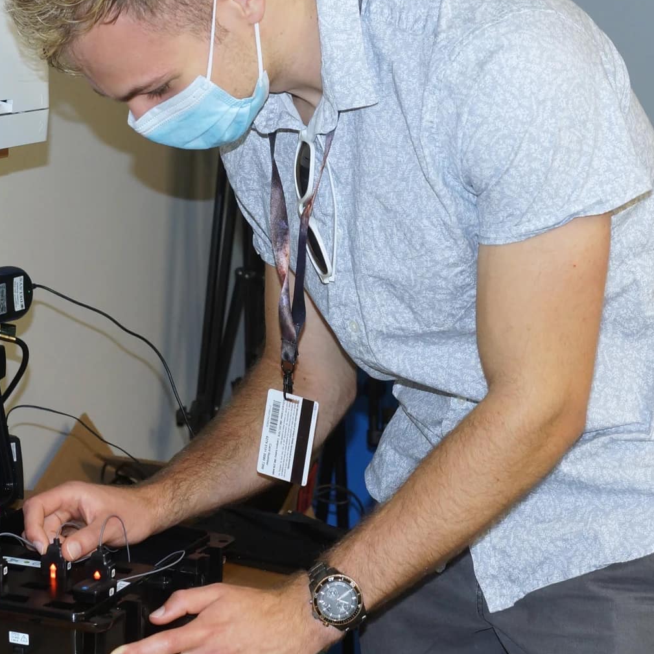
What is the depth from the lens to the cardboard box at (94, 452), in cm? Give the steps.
Edges: (47, 464), (164, 464)
Real size across the line of sight ≈ 21.4 cm
Size in the image = 164 - 47 = 117 px
Focal length ≈ 1280 px
Distance from the camera = focal length · real size / size in the image = 1280 · 21.4 / 117 = 234.1 cm
